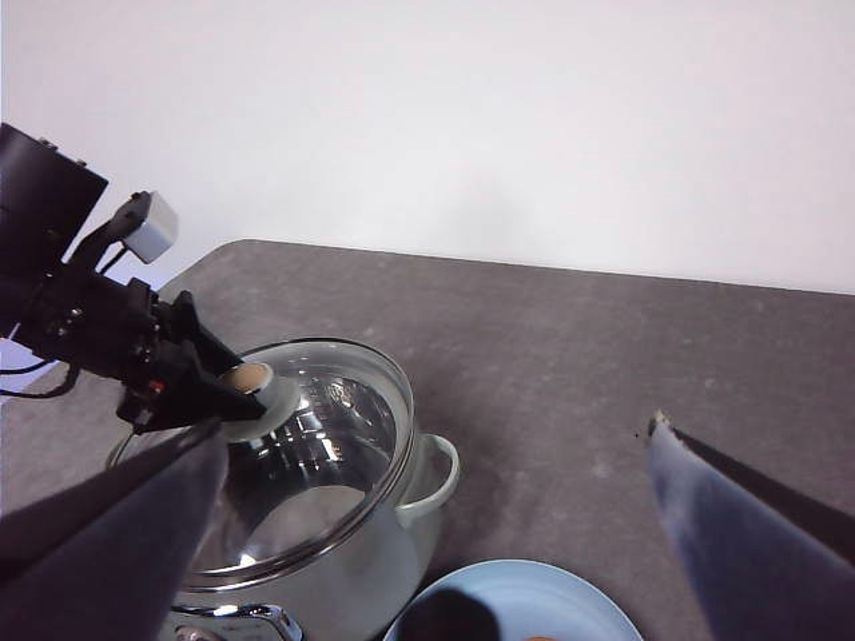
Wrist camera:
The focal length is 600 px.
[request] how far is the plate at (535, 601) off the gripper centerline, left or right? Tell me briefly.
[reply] 3.0 inches right to line up with the plate at (535, 601).
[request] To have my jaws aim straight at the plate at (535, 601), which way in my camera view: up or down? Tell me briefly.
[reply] Down from the camera's view.
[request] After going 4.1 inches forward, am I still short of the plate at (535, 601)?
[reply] Yes.
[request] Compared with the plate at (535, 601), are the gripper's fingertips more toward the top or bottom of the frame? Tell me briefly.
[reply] The gripper's fingertips are nearer the top of the frame than the plate at (535, 601).
